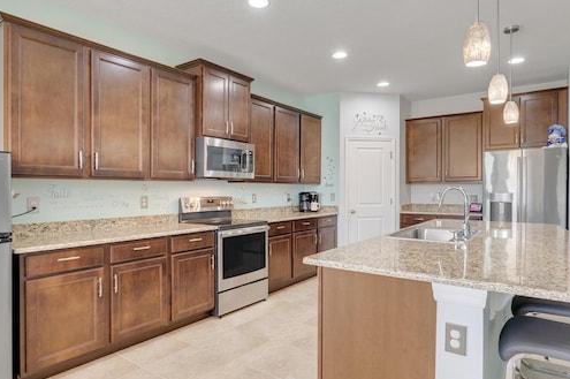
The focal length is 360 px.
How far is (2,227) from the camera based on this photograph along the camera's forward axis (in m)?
2.06

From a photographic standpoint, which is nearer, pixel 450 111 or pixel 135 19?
pixel 135 19

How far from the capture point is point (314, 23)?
3127 mm

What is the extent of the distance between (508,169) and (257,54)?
11.0ft

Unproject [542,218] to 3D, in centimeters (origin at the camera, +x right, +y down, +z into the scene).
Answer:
(302, 34, 415)

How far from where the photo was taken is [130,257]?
2.74 meters

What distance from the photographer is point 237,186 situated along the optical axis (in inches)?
178

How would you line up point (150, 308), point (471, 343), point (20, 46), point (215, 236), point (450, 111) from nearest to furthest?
point (471, 343), point (20, 46), point (150, 308), point (215, 236), point (450, 111)

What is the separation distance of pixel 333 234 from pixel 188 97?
2878 mm

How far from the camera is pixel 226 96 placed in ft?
12.5

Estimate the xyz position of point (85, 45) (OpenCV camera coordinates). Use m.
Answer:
(-1.50, -1.08, 2.74)

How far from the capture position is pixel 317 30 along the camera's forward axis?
3265mm

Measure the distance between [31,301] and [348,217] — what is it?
397 cm

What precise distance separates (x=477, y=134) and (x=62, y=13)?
16.6 ft

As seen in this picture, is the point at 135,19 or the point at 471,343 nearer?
the point at 471,343

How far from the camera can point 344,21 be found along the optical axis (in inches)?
121

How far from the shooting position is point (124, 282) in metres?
2.70

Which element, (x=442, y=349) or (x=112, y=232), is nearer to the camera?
(x=442, y=349)

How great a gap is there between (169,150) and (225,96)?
0.89m

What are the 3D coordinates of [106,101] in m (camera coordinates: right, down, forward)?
(-1.41, -0.69, 2.87)

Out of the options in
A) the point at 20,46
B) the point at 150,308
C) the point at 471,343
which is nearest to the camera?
the point at 471,343

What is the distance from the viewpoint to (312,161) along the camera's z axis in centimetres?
537

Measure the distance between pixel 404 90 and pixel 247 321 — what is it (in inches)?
152
